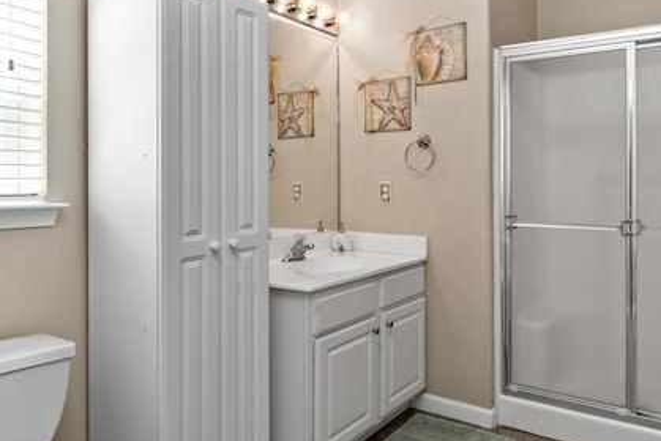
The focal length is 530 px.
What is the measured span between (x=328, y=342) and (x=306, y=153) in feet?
3.65

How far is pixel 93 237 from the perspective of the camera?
1857 mm

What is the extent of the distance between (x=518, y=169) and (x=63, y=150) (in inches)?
78.2

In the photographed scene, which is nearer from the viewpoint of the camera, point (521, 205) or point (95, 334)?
point (95, 334)

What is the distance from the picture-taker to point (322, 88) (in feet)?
9.60

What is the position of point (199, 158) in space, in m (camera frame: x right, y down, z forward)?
(-0.42, -0.20, 1.74)

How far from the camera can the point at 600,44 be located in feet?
7.69

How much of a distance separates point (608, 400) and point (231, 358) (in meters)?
1.73

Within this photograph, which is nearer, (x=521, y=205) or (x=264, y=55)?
(x=264, y=55)

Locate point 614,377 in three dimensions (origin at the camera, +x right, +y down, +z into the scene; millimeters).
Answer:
(1302, 716, 2393)

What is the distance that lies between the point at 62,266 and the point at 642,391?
2.40 metres

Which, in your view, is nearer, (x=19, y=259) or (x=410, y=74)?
(x=19, y=259)

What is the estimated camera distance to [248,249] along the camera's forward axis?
1.93 metres

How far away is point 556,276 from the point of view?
254 centimetres

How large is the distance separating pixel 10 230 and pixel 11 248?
54mm

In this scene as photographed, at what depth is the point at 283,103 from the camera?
8.82 ft

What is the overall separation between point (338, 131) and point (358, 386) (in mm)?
1430

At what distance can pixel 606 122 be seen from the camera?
7.73 ft

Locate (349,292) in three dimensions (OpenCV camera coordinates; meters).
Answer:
(0.08, 0.29, 2.21)

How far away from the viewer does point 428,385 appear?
281 cm

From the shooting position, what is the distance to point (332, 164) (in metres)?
3.02
